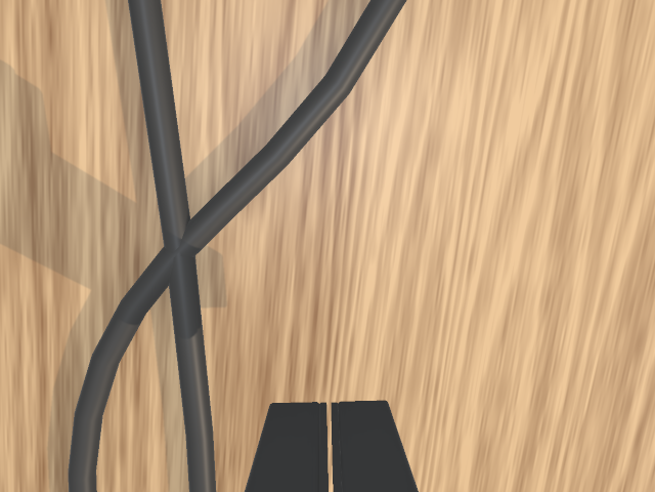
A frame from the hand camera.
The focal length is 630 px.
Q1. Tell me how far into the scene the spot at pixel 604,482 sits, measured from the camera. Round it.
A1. It's roughly 13 cm from the lens.

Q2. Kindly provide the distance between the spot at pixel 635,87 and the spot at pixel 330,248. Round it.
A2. approx 6 cm

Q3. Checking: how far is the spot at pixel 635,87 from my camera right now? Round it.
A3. 11 cm.

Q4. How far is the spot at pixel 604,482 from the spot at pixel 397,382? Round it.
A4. Close to 5 cm.

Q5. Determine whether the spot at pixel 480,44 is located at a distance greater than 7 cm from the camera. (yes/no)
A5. Yes

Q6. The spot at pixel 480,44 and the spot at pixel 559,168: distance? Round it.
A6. They're about 3 cm apart.

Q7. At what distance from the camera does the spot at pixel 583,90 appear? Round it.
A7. Roughly 11 cm from the viewpoint.

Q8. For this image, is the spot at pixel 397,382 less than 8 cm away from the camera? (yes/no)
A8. No

